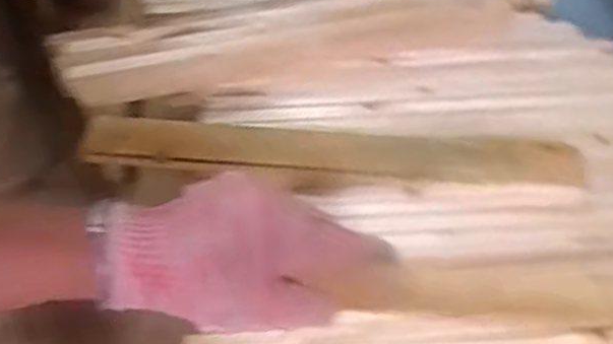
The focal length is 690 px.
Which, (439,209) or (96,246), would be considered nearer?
(96,246)

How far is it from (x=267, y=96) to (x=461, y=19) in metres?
0.236

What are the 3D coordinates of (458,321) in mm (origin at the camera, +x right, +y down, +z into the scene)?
(135, 131, 603)

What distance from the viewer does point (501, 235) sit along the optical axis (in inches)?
25.59

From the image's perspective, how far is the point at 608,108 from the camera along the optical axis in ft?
2.377

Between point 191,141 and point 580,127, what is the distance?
0.404 meters

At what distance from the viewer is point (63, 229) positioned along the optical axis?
38.8cm

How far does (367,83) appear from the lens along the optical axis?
29.80 inches

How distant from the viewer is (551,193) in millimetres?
659

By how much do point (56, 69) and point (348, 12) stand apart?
0.321 metres

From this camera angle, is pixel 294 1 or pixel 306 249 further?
pixel 294 1

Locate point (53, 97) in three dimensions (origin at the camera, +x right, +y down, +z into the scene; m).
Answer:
(-0.450, -0.134, 1.239)

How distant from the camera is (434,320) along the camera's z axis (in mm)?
602

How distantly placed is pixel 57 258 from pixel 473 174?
41.8 centimetres

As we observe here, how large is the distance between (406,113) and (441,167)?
9.4cm

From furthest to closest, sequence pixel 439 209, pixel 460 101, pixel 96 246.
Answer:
pixel 460 101 > pixel 439 209 > pixel 96 246

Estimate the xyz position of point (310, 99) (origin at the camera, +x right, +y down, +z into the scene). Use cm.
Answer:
(0.5, -8.0, 75.0)

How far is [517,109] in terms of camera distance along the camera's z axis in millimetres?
727

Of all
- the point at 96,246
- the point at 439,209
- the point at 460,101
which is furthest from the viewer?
the point at 460,101

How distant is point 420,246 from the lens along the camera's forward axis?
0.660m

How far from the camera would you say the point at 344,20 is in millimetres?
767

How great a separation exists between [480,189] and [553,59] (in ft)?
0.671
